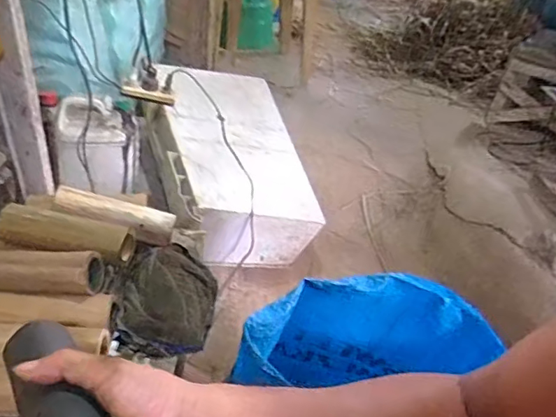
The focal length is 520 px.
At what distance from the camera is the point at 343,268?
1389mm

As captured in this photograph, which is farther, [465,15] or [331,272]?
[465,15]

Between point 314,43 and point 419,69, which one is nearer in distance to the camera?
point 419,69

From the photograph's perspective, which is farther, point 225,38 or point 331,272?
point 225,38

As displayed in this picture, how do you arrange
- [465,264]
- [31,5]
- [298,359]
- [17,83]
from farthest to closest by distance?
[465,264], [31,5], [298,359], [17,83]

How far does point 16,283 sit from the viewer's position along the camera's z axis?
0.608 meters

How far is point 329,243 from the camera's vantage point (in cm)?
138.5

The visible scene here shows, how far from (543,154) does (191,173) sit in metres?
1.051

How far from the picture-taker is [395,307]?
2.325 ft

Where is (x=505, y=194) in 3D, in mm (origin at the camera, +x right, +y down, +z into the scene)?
(597, -38, 1387)

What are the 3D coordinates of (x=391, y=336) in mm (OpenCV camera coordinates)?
(163, 184, 750)

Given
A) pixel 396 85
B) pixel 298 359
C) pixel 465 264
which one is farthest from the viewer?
pixel 396 85

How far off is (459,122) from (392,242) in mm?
620

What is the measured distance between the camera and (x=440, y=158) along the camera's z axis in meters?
1.603

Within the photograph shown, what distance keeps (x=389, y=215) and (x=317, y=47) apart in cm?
113.8

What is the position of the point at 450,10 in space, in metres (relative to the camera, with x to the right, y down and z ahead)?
(0.679, -0.778, 2.071)

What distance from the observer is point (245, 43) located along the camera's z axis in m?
2.370

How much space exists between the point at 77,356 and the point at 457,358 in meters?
0.564

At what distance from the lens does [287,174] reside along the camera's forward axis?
4.193 ft

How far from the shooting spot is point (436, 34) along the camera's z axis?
2101mm

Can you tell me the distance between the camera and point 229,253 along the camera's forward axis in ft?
3.865

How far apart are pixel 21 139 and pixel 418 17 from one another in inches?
73.25

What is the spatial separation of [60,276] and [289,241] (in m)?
0.692
